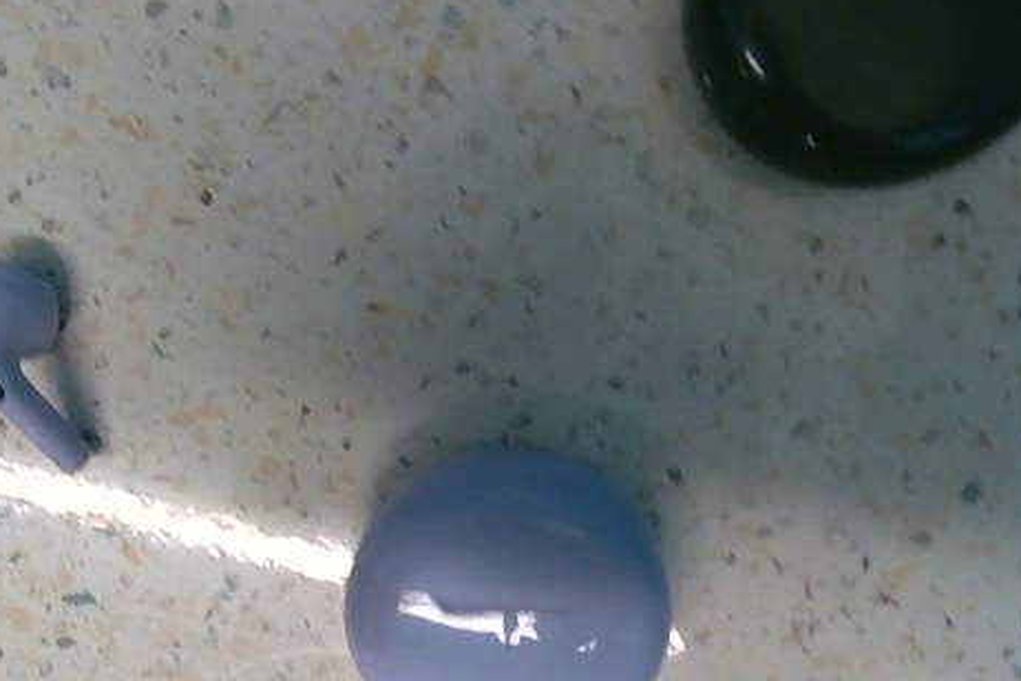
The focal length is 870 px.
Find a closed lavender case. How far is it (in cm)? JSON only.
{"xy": [507, 600], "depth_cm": 12.6}
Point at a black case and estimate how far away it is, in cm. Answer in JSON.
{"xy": [889, 16], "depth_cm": 10.4}
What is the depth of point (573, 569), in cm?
12.5
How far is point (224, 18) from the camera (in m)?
0.123
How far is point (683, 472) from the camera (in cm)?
13.7
